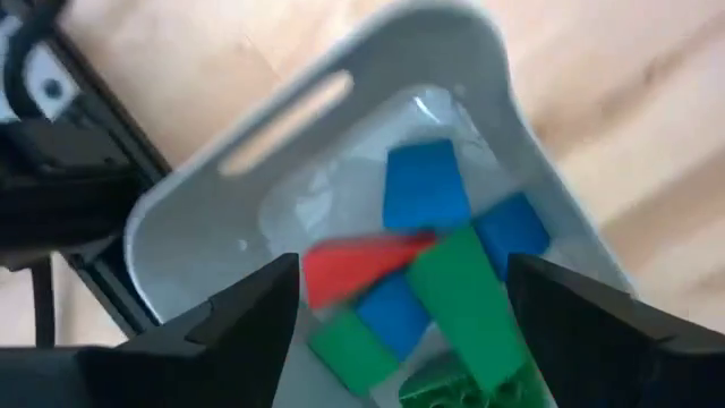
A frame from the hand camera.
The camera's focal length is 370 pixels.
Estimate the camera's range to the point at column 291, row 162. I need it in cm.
approx. 17.4 cm

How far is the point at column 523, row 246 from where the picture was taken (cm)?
approx. 16.2 cm

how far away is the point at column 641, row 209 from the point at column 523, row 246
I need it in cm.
approx. 6.2 cm

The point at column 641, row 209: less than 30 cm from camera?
yes

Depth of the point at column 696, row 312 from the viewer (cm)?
approx. 17.4 cm

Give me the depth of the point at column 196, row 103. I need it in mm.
approx. 199 mm

